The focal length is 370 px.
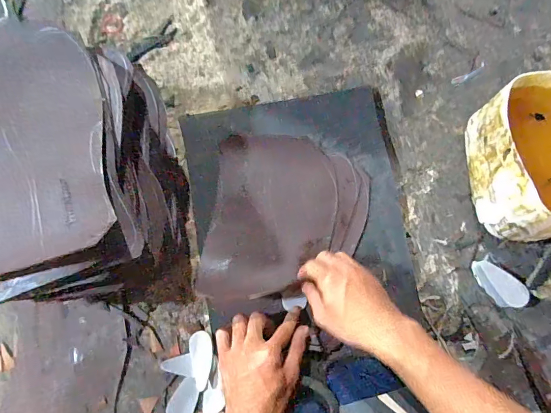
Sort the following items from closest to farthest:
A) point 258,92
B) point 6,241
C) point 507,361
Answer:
point 6,241, point 507,361, point 258,92

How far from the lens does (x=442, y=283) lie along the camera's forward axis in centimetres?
51.0

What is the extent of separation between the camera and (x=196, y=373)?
1.550 feet

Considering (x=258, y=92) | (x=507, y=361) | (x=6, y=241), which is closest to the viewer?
(x=6, y=241)

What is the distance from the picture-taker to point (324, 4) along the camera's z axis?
60.3 centimetres

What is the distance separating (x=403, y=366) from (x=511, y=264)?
27.2 cm

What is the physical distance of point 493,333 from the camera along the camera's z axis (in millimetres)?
487

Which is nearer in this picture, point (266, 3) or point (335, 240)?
point (335, 240)

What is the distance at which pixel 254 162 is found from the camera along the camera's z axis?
0.536m

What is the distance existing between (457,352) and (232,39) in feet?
1.864

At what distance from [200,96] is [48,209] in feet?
0.975

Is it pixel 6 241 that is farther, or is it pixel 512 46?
pixel 512 46

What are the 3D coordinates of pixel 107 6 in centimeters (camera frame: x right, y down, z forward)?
(-26.3, -31.4, 59.1)

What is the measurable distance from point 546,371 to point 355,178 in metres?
0.355

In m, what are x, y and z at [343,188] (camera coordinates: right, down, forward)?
(0.097, -0.026, 0.527)

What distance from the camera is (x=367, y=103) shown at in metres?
0.569

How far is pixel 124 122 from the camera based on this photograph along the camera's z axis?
0.418m

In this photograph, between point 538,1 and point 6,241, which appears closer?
point 6,241

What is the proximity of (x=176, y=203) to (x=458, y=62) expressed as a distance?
0.485m

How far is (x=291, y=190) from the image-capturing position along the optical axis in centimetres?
52.7

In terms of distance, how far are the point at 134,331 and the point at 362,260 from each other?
0.323 metres

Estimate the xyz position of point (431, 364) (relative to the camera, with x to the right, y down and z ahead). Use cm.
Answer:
(14.6, 14.8, 33.9)

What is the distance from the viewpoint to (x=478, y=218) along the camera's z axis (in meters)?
0.511
